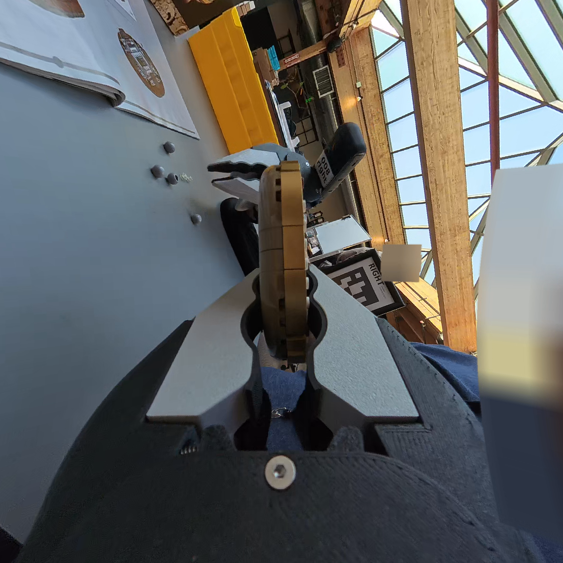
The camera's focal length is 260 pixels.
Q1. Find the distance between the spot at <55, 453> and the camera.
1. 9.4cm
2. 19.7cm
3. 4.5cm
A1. 1. 9.4cm

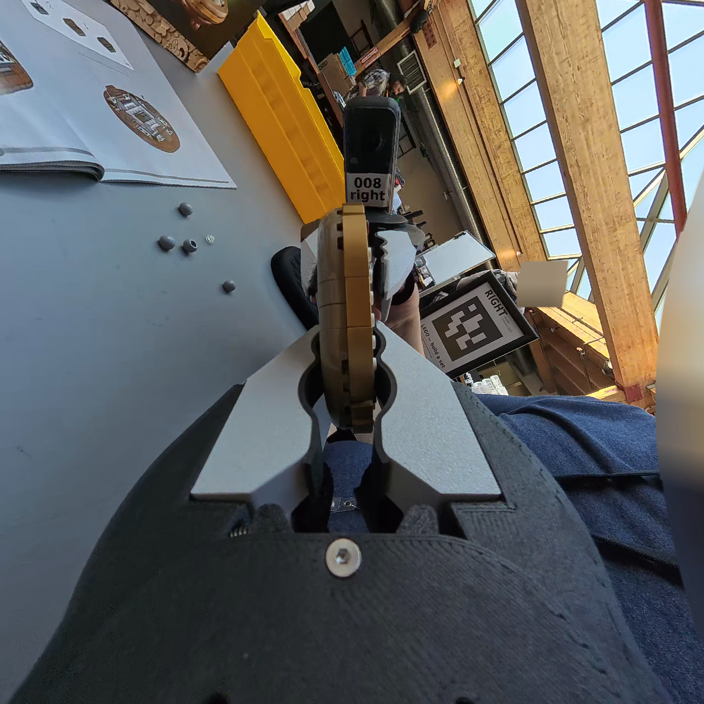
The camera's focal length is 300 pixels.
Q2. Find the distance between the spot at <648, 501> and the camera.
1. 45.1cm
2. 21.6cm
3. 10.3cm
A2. 2. 21.6cm

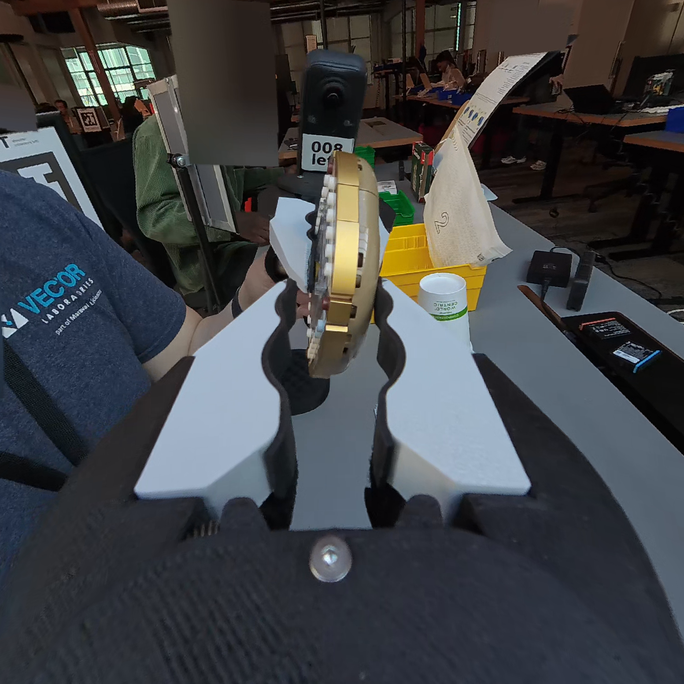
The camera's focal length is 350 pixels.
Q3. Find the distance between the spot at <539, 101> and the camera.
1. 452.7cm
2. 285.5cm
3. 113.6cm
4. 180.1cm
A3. 2. 285.5cm

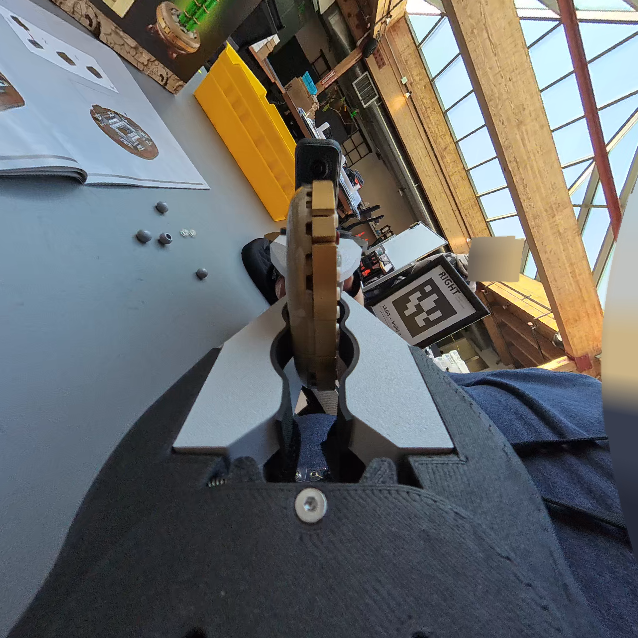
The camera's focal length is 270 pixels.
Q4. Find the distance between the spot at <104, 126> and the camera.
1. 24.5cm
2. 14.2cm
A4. 1. 24.5cm

